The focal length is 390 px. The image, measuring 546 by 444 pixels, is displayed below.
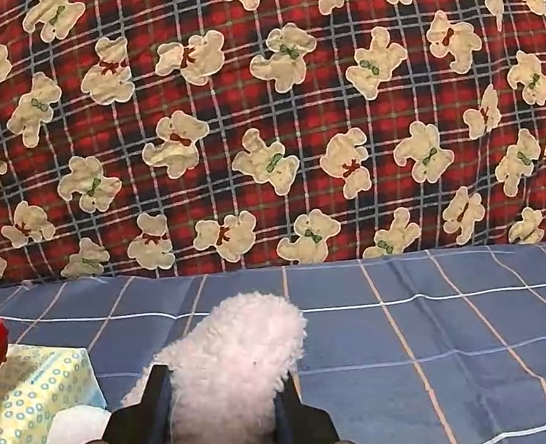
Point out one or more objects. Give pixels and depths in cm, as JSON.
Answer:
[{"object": "fluffy pink toy", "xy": [231, 398], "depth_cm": 9.1}]

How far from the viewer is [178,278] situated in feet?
1.416

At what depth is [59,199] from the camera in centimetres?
39.9

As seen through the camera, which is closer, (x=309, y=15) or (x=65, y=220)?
(x=309, y=15)

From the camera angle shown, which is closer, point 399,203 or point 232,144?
point 232,144

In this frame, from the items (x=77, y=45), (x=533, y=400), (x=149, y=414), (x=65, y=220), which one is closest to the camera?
(x=149, y=414)

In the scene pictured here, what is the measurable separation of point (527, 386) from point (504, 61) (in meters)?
0.375

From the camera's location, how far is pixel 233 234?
1.461ft

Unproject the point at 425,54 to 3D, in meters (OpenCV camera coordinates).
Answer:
(0.178, -0.195, 0.391)

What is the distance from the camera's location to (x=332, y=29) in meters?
0.381

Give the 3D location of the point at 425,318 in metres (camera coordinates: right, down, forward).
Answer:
(0.137, 0.080, 0.317)

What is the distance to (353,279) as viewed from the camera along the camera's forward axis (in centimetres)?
40.3

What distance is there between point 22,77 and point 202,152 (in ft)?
0.740

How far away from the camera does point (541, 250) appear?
0.430 metres

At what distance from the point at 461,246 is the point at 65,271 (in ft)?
1.676

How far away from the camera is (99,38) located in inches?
13.66

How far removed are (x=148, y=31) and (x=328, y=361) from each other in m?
0.354

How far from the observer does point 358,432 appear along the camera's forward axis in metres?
0.200
